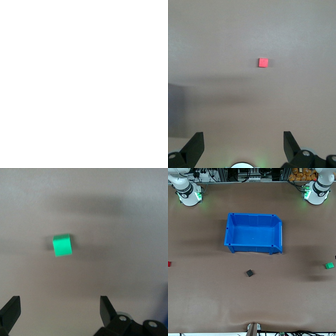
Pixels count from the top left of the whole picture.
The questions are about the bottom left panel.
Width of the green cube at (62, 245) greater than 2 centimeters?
yes
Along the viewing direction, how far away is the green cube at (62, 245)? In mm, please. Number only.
270
